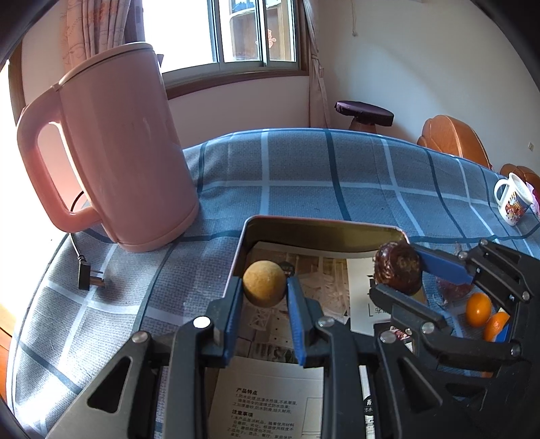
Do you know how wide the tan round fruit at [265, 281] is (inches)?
Close to 1 inch.
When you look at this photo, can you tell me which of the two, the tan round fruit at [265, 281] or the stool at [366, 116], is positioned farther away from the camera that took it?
The stool.
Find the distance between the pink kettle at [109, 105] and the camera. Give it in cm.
12 centimetres.
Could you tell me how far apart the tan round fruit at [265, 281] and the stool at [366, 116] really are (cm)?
I get 199 centimetres.
